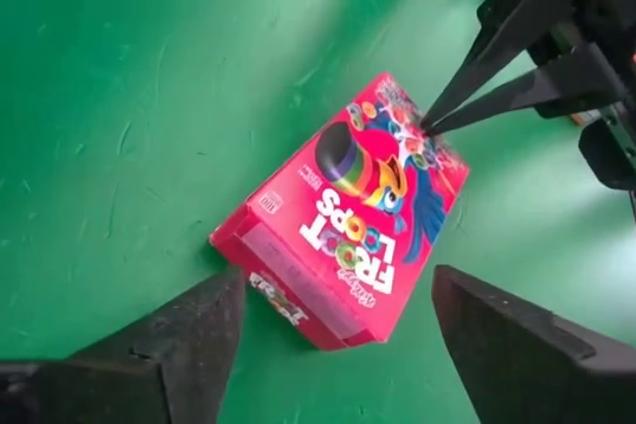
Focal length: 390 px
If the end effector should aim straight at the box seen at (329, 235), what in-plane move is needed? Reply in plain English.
0.1 inches to the left and 0.1 inches up in the gripper's frame.
